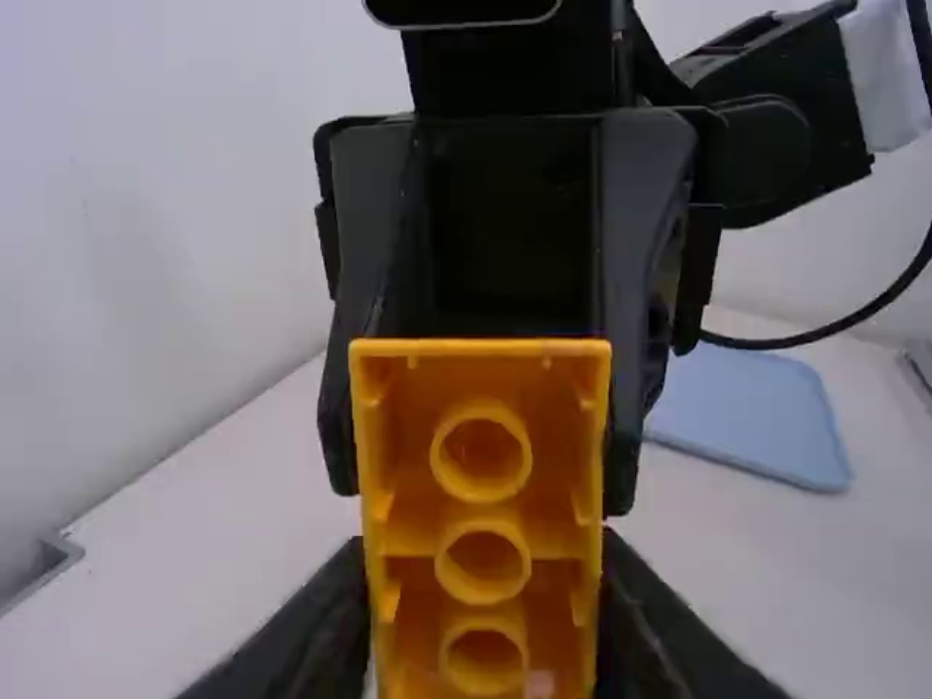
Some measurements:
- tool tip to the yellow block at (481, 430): 3 cm
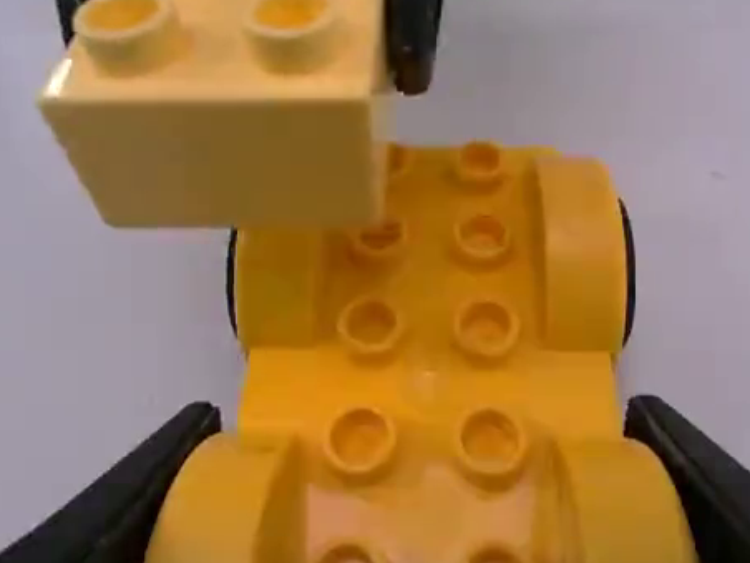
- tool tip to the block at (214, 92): 6 cm
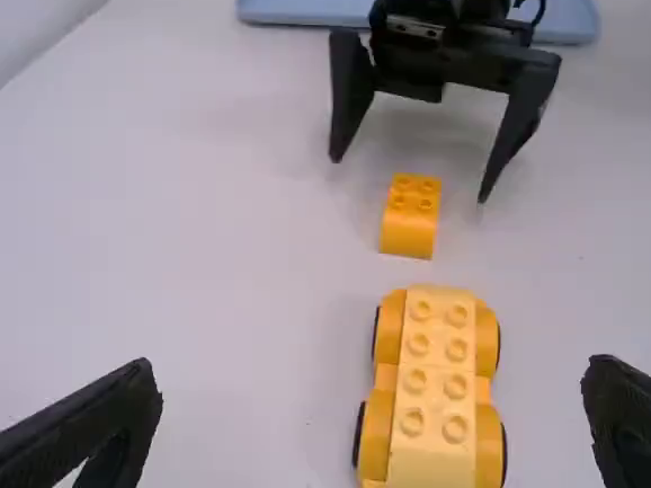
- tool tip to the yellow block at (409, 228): 17 cm
